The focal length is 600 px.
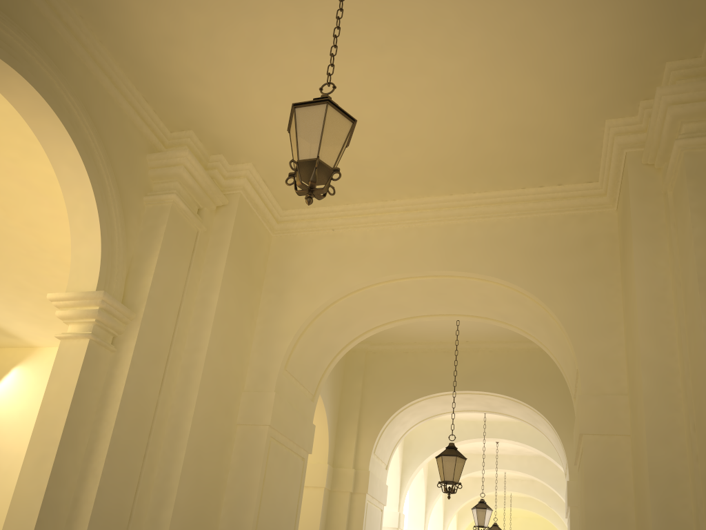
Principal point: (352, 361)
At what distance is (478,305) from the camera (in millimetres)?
8152

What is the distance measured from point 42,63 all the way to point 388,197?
13.4ft

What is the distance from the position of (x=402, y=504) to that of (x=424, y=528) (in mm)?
3697

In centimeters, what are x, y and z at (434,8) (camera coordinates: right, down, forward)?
(71, -309, 529)

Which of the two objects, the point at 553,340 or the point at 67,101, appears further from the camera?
the point at 553,340

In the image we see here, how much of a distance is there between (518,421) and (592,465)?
10357 millimetres

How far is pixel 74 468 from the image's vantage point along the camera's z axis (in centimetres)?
572

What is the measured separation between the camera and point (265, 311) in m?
8.05

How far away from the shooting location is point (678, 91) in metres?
5.26

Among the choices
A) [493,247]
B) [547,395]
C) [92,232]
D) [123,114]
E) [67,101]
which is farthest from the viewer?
[547,395]

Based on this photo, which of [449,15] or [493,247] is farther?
[493,247]

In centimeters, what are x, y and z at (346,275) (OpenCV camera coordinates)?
(-9, -112, 790)

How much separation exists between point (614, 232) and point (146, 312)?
211 inches

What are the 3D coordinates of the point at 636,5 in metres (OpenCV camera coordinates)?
(2.37, -2.98, 5.06)

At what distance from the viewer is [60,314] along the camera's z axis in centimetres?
604

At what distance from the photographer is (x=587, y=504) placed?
6025mm

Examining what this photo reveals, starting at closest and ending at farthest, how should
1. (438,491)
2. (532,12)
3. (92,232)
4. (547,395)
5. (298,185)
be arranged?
(298,185) < (532,12) < (92,232) < (547,395) < (438,491)

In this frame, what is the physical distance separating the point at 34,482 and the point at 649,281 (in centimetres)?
596

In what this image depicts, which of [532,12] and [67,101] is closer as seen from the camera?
[532,12]

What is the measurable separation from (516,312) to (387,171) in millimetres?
2446

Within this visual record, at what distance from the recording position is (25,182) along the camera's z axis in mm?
8592

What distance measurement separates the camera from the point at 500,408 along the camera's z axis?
1212 cm

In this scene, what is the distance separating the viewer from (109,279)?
6222 mm
